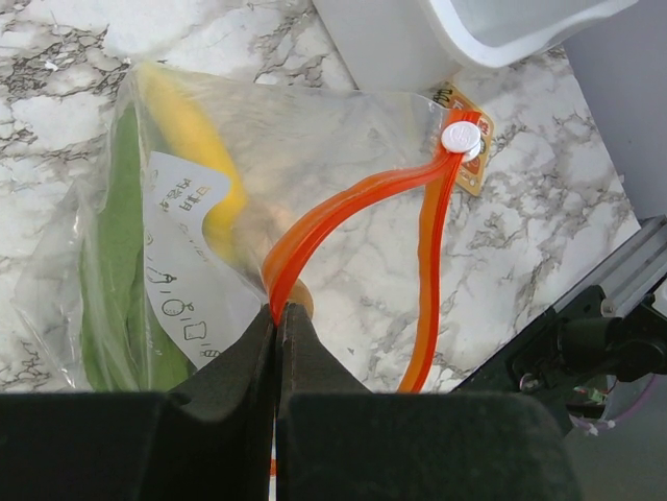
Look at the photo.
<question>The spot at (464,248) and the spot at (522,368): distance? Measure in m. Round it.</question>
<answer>0.14</answer>
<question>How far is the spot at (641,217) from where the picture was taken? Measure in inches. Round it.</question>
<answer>28</answer>
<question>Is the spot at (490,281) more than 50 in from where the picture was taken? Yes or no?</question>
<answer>no</answer>
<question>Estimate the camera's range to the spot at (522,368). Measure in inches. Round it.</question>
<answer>20</answer>
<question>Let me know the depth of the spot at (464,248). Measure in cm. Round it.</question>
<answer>50</answer>
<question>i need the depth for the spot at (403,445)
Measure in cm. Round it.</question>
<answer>3</answer>
